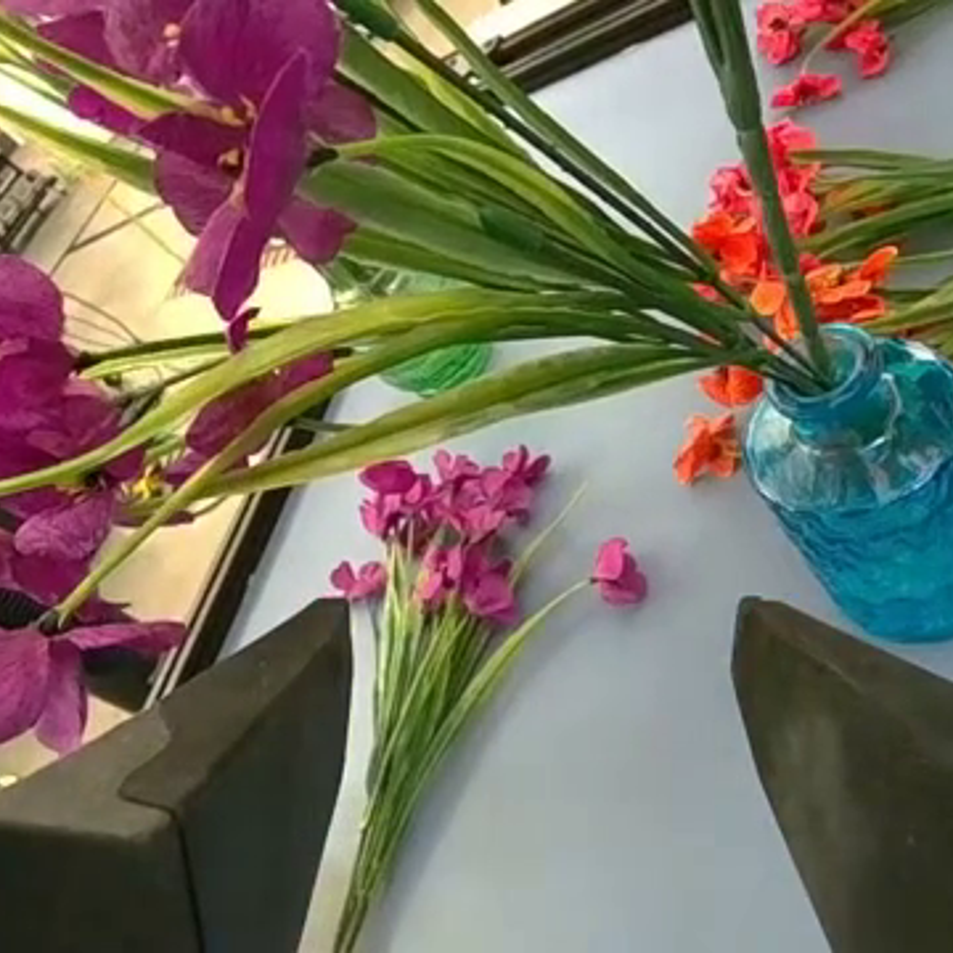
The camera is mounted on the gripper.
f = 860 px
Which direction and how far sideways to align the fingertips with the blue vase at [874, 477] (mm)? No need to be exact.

97 right

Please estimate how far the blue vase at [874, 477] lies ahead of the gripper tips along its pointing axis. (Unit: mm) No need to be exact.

118

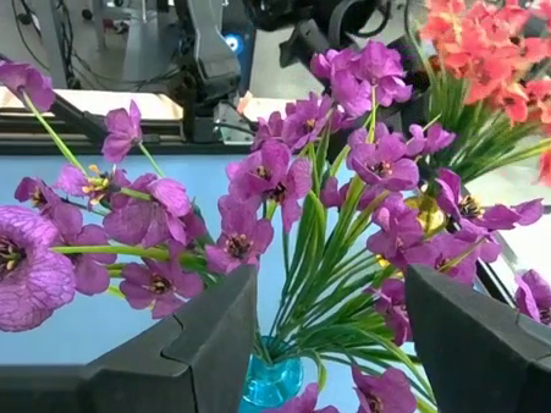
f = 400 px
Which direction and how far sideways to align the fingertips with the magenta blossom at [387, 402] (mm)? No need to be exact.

25 right

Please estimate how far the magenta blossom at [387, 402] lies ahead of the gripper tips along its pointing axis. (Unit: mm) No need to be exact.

34

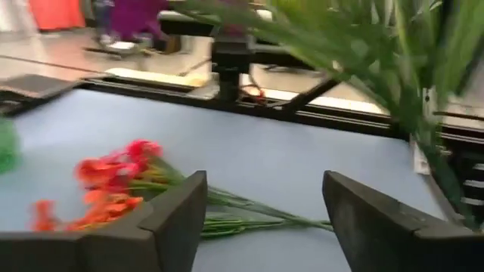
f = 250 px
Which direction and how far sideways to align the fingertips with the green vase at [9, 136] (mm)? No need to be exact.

330 left

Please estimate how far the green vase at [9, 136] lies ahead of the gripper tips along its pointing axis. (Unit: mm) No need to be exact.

213

